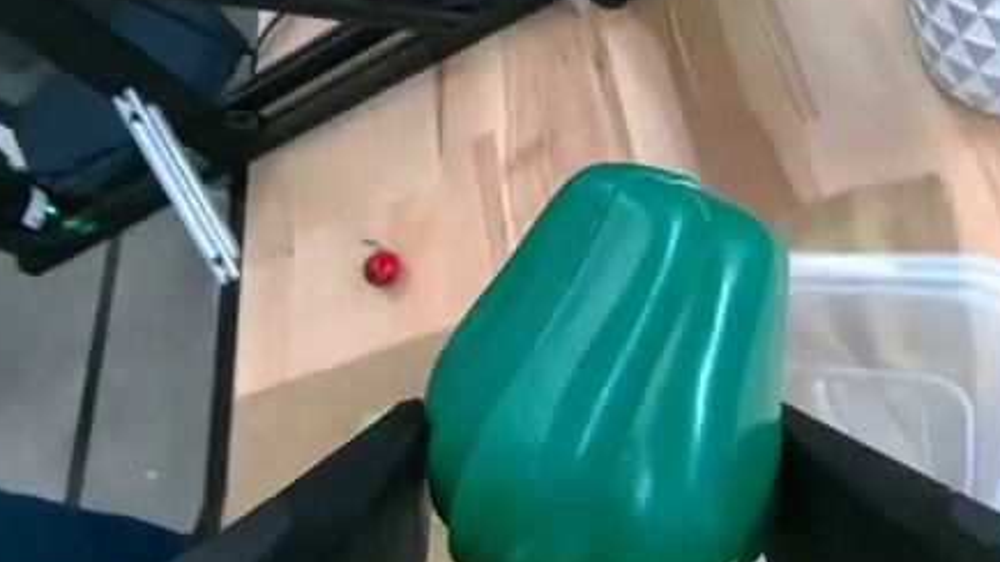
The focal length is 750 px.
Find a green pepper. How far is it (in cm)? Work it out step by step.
Pixel: (614, 397)
Opposite edges: (427, 391), (779, 403)
Apparent size = √((779 − 427)² + (403 − 391)²) = 352 px
Physical size ≈ 4.5 cm
Depth = focal length × physical size / apparent size = 750 × 4.5 / 352 = 9.6 cm
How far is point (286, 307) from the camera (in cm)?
53.0
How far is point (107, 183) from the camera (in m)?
0.694
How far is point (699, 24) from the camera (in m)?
0.447
